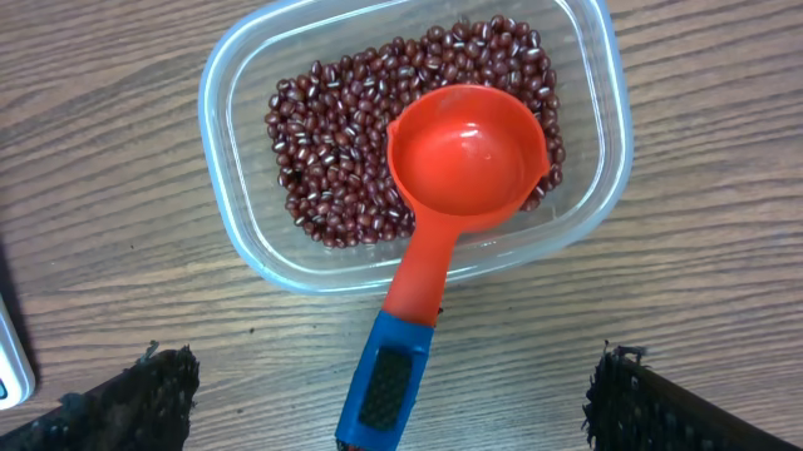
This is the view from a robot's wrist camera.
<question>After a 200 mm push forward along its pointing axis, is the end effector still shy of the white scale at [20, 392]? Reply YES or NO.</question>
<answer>NO</answer>
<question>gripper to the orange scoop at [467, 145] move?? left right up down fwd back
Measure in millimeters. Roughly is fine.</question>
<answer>31 mm to the right, 26 mm up, 112 mm forward</answer>
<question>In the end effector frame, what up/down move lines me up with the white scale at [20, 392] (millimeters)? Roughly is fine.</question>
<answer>121 mm down</answer>
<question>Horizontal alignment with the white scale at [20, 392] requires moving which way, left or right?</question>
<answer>Left</answer>
